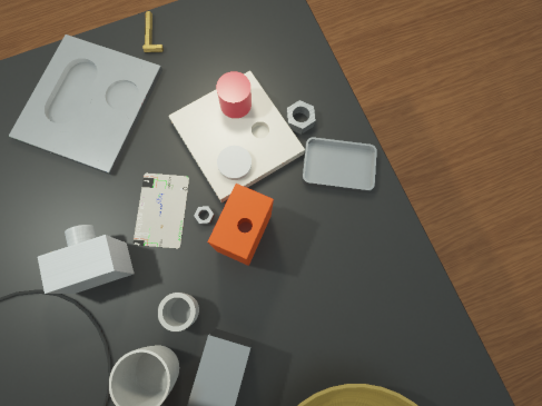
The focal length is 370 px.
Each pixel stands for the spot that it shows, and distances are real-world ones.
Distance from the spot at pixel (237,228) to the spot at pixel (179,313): 12.9cm
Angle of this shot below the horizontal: 76 degrees
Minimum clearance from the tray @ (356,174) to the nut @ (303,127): 1.3cm
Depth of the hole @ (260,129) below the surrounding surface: 1.1cm
